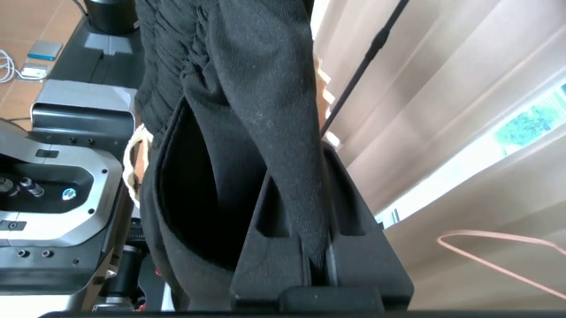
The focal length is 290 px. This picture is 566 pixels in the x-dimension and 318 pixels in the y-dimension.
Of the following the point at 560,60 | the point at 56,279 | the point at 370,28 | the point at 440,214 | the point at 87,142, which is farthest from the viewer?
the point at 370,28

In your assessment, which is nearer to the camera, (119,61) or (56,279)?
(56,279)

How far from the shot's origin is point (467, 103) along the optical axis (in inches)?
30.38

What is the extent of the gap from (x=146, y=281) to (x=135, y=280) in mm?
58

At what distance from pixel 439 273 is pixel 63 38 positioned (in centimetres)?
206.6

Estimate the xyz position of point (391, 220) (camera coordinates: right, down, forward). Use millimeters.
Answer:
(425, 236, 1084)

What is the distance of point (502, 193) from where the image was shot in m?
0.644

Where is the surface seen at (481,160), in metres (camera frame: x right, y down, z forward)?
(0.517, 0.003, 0.719)

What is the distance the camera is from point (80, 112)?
0.436 meters

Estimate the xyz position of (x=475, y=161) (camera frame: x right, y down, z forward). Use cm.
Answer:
(51.3, 0.6, 73.6)

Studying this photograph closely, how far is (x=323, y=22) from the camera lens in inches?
67.55

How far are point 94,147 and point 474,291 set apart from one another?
90.8cm

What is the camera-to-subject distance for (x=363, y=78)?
133.3 centimetres

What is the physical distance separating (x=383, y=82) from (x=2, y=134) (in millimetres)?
1156

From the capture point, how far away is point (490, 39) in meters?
0.694

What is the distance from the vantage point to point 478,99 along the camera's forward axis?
0.737 meters

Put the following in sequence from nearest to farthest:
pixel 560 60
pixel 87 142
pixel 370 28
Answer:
pixel 87 142, pixel 560 60, pixel 370 28

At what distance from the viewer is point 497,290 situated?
0.655 metres

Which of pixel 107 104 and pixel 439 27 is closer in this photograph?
pixel 107 104

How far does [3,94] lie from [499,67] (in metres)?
1.944

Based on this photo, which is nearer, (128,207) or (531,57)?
(128,207)

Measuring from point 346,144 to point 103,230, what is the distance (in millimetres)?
1248

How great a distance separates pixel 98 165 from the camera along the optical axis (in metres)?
0.400
